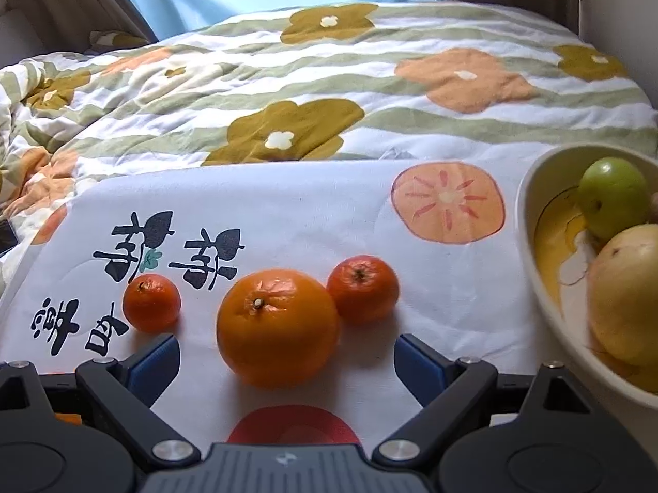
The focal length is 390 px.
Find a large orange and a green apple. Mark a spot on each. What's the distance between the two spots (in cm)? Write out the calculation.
Large orange: pixel (278, 325), depth ≈ 17.1 cm
Green apple: pixel (605, 204), depth ≈ 17.3 cm
Difference across the image ≈ 20.8 cm
Depth difference = 17.3 - 17.1 = 0.2 cm
Straight-line distance = sqrt(difference across the image^2 + depth difference^2) = sqrt(20.8^2 + 0.2^2) = 20.8 cm
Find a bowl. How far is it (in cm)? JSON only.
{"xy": [553, 239], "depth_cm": 20.5}
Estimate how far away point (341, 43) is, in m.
0.864
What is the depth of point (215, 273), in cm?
25.5
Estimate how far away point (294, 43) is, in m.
0.923
